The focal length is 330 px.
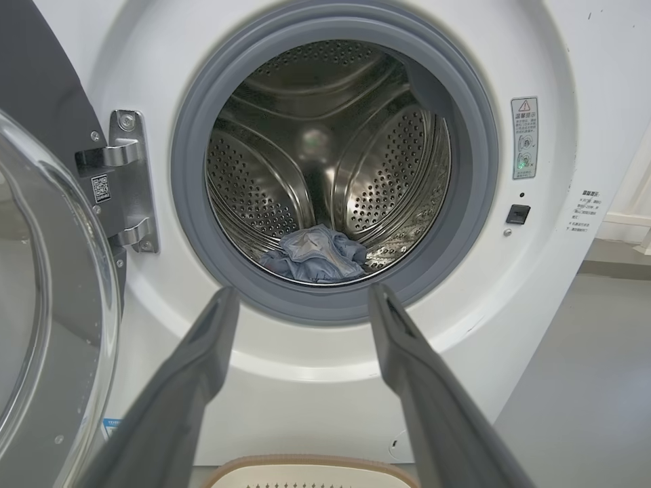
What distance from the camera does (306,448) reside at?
0.484m

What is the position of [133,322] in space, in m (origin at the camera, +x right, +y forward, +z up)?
(-0.203, 0.343, -0.084)

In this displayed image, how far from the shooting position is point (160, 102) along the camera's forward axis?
0.864 feet

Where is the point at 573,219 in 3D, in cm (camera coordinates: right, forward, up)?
(25.4, 34.1, 2.5)

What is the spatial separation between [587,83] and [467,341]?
0.289 metres

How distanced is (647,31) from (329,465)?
1.754 feet

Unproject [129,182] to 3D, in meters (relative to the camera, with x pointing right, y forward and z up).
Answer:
(-0.174, 0.284, 0.055)

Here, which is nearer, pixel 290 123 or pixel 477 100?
pixel 477 100

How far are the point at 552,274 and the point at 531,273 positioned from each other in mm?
25

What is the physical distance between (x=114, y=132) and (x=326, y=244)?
11.36 inches

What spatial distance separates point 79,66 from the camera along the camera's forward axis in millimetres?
230

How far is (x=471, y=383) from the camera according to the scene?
44.5 cm

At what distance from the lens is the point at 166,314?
35.2cm

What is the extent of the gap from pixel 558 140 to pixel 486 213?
0.093 metres

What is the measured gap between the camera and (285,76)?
53.1 cm

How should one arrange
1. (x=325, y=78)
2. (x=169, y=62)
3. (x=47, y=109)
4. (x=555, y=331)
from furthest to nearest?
(x=555, y=331)
(x=325, y=78)
(x=169, y=62)
(x=47, y=109)

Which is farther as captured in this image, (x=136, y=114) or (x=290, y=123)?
(x=290, y=123)

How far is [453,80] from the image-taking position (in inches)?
10.98

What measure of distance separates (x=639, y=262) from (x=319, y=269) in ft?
4.302

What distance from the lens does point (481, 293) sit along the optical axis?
39.4 cm

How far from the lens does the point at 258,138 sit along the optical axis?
1.937 feet

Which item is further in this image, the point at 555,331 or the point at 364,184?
the point at 555,331

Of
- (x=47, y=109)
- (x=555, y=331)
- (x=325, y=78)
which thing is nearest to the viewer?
(x=47, y=109)
